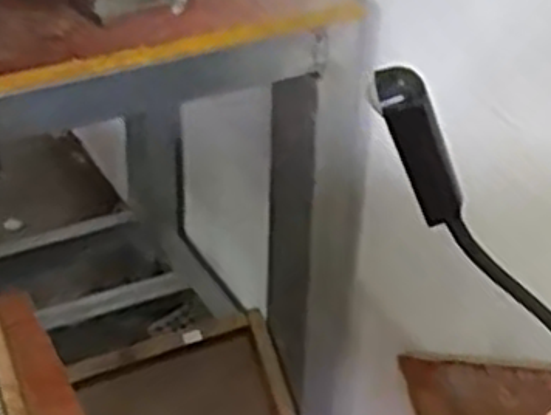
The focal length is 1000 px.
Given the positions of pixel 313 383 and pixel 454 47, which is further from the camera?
pixel 313 383

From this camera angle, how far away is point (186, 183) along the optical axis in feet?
4.84

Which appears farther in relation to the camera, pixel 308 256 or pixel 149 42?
pixel 308 256

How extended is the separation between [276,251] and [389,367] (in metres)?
0.19

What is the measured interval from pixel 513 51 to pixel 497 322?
33.3 cm

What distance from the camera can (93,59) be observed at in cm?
85.9

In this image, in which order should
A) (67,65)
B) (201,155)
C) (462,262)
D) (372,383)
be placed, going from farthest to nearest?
(201,155) → (372,383) → (462,262) → (67,65)

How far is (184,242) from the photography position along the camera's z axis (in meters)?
1.58

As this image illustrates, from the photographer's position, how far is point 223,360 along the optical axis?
1251 millimetres

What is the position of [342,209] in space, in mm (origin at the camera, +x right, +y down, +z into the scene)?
(73, 3, 1091)

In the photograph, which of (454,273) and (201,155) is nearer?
(454,273)

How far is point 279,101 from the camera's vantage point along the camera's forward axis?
1035 millimetres

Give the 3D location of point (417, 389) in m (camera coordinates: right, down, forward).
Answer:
(0.150, 0.193, 1.066)

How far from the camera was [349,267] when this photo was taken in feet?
3.74

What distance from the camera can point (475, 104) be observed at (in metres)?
0.91

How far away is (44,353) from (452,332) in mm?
473

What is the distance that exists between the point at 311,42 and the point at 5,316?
38.9 centimetres

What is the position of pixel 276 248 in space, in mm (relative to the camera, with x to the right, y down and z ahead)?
(1, 50, 1203)

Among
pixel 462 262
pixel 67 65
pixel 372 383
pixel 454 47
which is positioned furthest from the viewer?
pixel 372 383

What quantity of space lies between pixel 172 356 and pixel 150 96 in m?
0.42

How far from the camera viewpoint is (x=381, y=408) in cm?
121.5

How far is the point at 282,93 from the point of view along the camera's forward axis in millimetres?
1013

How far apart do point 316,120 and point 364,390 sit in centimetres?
38.8
